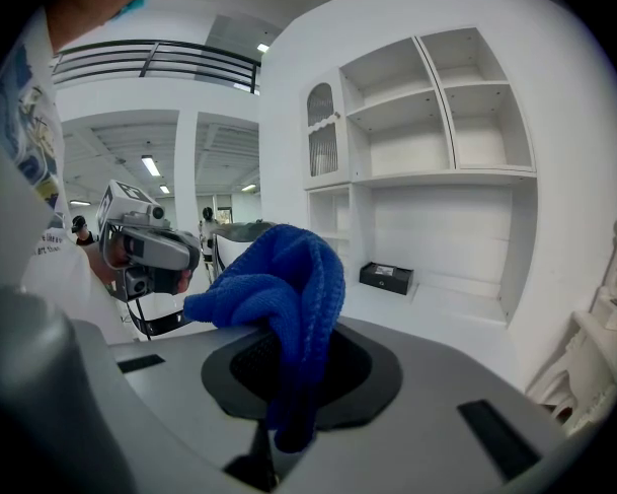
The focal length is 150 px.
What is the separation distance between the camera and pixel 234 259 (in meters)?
1.008

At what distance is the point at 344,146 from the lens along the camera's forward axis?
595mm

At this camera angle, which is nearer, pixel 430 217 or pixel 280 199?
pixel 430 217

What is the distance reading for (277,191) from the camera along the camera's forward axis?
4.917 feet

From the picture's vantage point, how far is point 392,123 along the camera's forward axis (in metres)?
0.572

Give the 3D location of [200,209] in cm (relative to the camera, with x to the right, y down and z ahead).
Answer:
(-384.0, -130.1, 466.7)

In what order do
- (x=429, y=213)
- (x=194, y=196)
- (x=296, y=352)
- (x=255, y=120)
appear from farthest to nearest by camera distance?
(x=255, y=120) → (x=194, y=196) → (x=429, y=213) → (x=296, y=352)

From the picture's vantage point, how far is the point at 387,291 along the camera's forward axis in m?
0.679

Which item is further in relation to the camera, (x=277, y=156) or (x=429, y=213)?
(x=277, y=156)

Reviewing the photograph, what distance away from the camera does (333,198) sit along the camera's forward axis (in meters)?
0.983

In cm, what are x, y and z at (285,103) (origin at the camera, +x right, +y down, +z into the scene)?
(-22.9, -142.4, 117.4)

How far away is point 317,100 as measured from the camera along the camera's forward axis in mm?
629

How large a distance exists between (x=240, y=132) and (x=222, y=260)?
191.8 cm

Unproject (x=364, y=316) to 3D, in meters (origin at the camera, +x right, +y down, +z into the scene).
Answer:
(0.211, 0.267, 0.541)

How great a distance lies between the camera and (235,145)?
2186 millimetres

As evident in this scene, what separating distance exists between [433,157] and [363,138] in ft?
1.174

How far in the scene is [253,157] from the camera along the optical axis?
283.7 centimetres

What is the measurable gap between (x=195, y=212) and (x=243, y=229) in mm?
775

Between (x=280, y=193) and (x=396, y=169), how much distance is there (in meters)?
1.099

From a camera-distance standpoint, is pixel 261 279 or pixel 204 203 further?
pixel 204 203

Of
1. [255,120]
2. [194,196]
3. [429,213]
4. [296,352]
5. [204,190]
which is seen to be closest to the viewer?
[296,352]

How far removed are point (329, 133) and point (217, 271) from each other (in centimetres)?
123.6

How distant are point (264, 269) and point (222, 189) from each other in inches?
212.86
